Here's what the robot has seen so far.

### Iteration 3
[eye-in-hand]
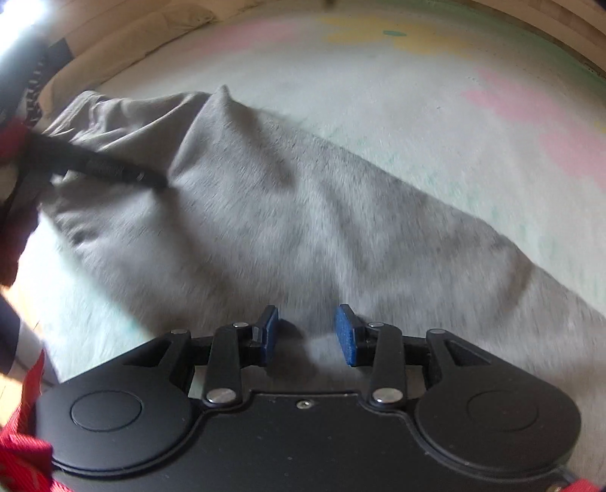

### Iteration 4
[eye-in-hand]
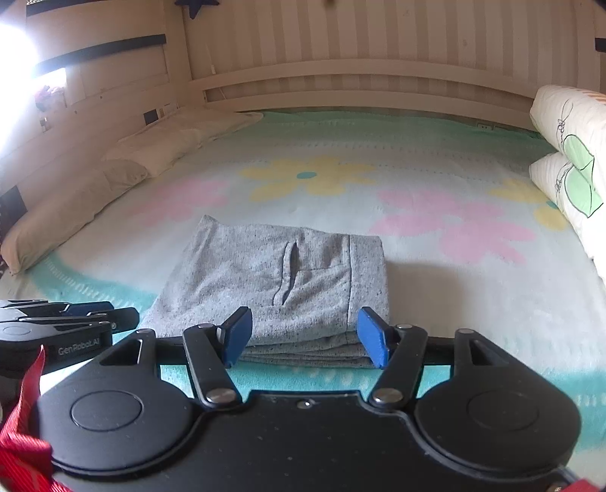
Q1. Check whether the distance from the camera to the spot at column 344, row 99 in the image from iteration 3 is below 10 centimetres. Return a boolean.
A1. false


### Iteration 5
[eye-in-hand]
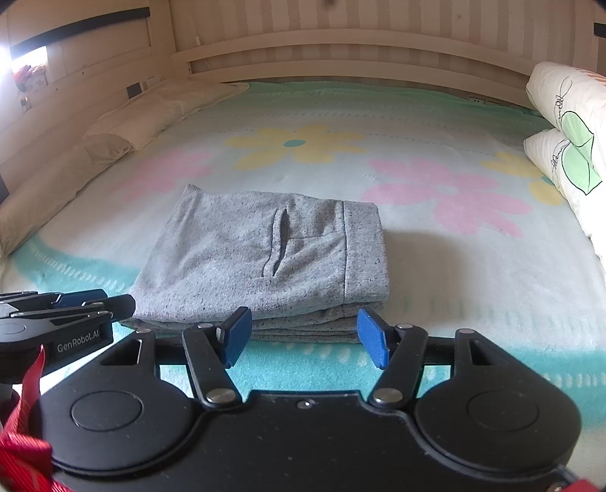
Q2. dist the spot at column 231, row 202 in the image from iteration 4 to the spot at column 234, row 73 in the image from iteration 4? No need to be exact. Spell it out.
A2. ninety-five centimetres

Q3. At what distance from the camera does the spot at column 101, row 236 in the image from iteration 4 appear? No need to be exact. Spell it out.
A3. fifty-five centimetres

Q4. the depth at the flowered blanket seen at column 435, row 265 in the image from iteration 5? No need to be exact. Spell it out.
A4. thirty-three centimetres

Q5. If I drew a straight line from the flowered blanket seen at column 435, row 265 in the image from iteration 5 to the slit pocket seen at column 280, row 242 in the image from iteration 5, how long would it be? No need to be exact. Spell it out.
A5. twenty centimetres

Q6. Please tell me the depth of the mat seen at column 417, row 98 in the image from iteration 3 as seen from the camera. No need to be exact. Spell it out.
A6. twenty-eight centimetres

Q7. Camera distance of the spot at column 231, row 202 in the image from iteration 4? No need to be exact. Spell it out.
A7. sixty centimetres

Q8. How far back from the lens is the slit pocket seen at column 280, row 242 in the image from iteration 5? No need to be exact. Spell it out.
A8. twenty-eight centimetres

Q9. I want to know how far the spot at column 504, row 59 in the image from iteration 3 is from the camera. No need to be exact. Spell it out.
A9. thirty-six centimetres

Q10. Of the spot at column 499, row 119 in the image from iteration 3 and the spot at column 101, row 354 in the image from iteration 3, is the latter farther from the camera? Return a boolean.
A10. false

